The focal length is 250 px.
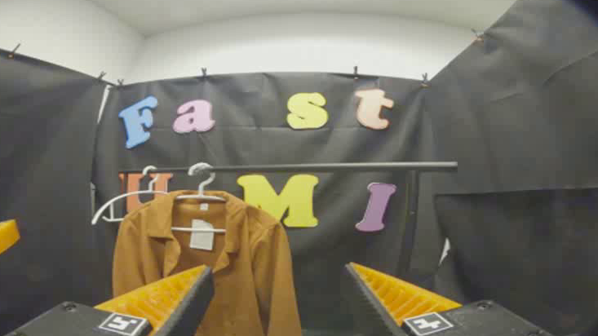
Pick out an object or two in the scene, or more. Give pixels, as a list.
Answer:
- shirt (250, 266)

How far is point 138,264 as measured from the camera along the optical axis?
1.405ft

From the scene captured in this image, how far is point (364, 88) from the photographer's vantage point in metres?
1.146

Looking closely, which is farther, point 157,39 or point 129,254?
point 157,39

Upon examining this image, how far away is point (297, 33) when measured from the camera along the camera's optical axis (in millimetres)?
1297

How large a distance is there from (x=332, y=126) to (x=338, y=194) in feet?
1.163

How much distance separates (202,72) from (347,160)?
87.0 cm

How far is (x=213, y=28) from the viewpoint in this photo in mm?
1366

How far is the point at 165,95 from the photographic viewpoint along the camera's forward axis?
104.0cm

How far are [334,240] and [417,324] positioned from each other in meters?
1.055

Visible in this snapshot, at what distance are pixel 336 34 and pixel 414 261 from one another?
1498mm

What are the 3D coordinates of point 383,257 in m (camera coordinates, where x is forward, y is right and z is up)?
(1.062, 0.419, -0.469)

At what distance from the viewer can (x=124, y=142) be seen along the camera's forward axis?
3.201 feet

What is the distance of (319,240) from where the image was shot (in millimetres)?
1059

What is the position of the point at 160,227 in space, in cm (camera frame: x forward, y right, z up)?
(45.2, -29.5, -13.9)

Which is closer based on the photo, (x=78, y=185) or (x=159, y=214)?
(x=159, y=214)

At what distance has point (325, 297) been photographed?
1037 millimetres
